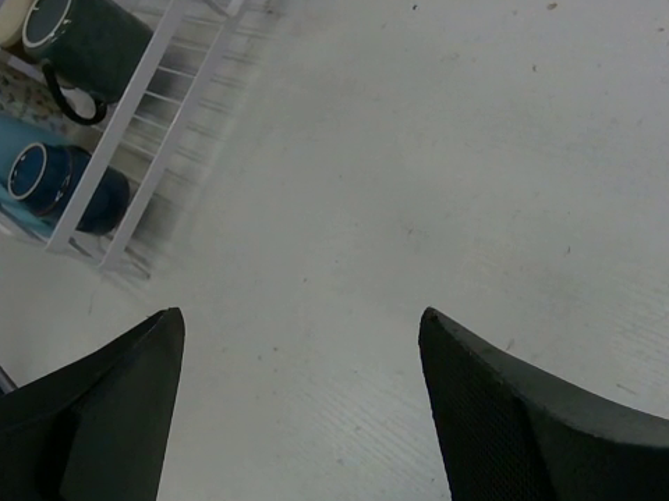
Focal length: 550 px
Distance of point (x=520, y=70) from the lens, in centimetres? Reply in plain English.
The depth is 37.3 cm.

How far does point (x=262, y=60) lie from the point of view of this shot, in centimetres? Reply in plain English.
That's 50.2 cm.

How far off is point (x=633, y=67) from whoever took this picture, in centimetres? Reply in plain English.
Roughly 33.6 cm from the viewpoint.

how far away is point (x=501, y=84) from the camera in this shot
Give it in centimetres. Reply in plain English.
Approximately 37.7 cm.

Depth of point (x=509, y=227) from the viewer, in centimetres? Reply in plain English.
Its depth is about 34.9 cm.

Give the depth of point (x=343, y=480) relative to the camera. Give it in centimetres. Reply in plain English.
Maybe 35.8 cm.

